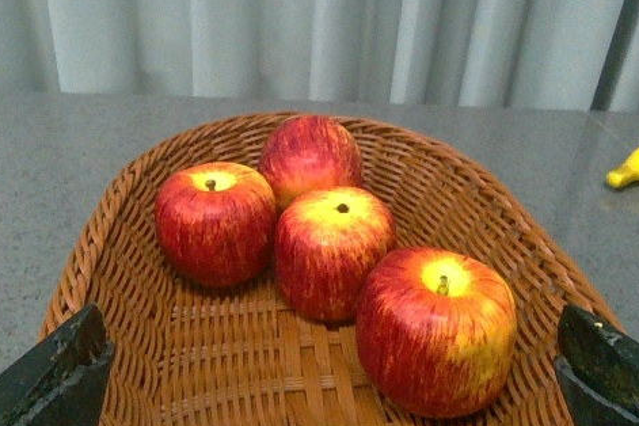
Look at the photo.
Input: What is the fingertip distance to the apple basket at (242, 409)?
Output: Approx. 6.6in
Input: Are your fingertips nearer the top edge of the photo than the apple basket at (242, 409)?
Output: Yes
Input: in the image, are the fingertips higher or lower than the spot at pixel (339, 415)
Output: Higher
